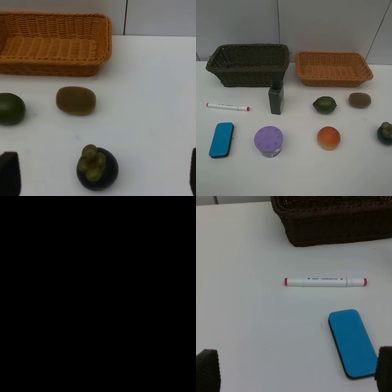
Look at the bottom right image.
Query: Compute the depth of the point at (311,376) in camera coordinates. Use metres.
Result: ~0.354 m
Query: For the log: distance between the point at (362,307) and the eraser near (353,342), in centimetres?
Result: ~8.1 cm
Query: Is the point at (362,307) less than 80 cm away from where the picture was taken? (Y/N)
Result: Y
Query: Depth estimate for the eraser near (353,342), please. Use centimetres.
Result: ~37.2 cm
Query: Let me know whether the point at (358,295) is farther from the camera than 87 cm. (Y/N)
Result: N
